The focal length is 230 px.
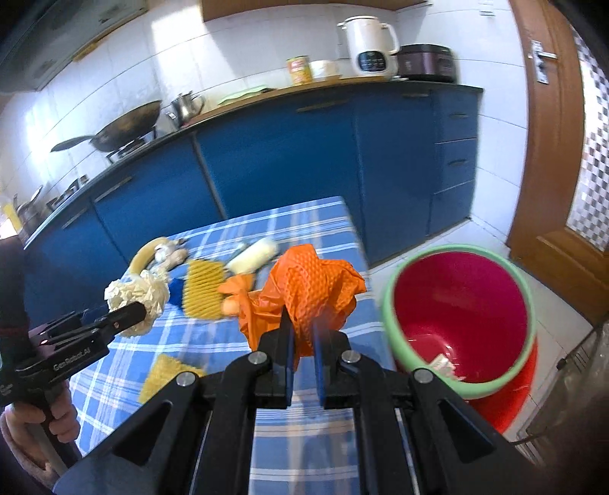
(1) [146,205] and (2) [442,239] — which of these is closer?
(1) [146,205]

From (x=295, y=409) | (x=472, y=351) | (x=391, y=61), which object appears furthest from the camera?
(x=391, y=61)

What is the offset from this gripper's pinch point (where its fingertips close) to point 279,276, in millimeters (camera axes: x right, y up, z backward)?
(-14, 23, -2)

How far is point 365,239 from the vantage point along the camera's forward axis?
3.029 ft

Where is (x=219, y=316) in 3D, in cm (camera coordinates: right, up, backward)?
(-11.5, -9.0, -30.0)

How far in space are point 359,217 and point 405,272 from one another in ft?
1.815

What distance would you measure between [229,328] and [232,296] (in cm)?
4.3

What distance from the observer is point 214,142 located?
0.545m

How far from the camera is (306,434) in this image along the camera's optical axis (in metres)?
0.167

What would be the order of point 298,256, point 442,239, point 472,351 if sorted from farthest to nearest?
point 442,239 → point 472,351 → point 298,256

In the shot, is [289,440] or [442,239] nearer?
[289,440]

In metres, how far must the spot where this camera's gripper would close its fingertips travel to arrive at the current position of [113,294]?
0.183

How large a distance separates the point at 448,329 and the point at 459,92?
973mm

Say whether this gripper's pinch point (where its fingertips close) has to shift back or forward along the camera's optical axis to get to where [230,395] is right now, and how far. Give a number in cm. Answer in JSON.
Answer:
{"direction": "back", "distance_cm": 7.4}

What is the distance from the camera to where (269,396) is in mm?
62

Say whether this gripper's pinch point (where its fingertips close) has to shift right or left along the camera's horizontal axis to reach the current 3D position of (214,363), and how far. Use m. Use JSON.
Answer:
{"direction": "left", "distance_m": 0.108}

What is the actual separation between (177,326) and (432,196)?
106.8 cm

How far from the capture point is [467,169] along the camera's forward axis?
921 millimetres

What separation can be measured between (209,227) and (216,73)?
0.818 metres

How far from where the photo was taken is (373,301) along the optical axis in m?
0.272

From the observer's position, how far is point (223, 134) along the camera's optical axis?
1.783 feet

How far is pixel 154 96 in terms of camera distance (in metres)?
0.727

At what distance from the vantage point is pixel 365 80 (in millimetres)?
555

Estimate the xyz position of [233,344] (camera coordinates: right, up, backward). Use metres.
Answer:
(-0.087, -0.114, -0.265)

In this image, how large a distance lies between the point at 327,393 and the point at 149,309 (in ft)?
0.632

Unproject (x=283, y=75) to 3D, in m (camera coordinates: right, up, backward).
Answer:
(-0.094, 0.847, -0.888)

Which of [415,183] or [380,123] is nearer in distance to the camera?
[380,123]
